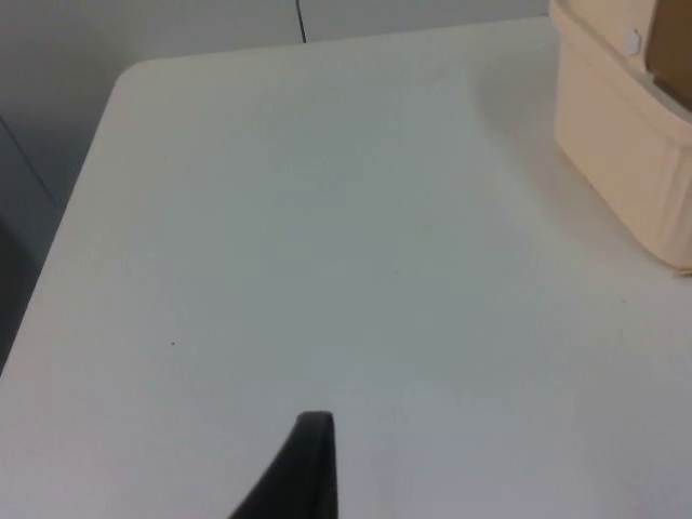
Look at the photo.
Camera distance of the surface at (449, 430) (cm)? 41.0
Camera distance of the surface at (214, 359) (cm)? 46.7
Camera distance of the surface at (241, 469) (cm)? 40.8
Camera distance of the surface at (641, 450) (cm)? 39.0
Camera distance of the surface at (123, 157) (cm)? 64.7
